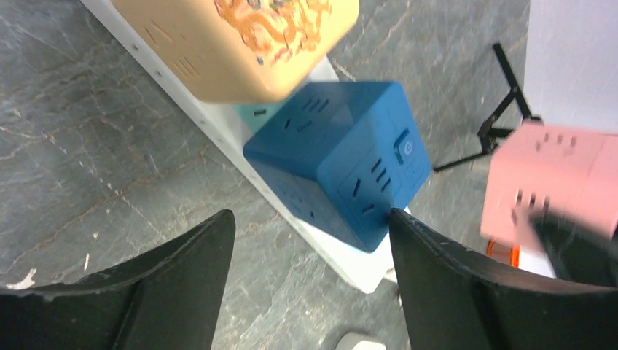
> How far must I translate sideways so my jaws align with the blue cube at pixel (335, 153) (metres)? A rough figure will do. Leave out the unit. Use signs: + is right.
0.01
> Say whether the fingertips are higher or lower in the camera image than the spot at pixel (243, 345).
higher
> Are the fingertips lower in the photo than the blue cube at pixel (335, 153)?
yes
